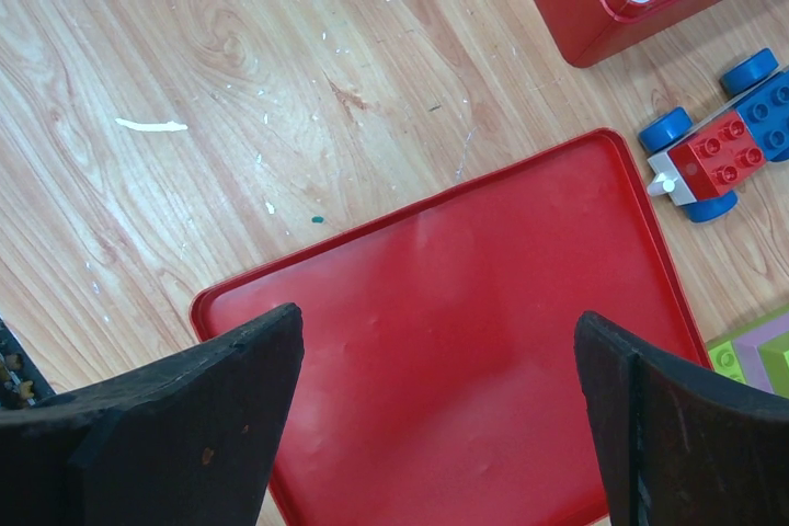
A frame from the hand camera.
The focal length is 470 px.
What's the along-axis gap between the gripper tips and the flat red lid seen at (457, 330)? In centimetres, please. 5
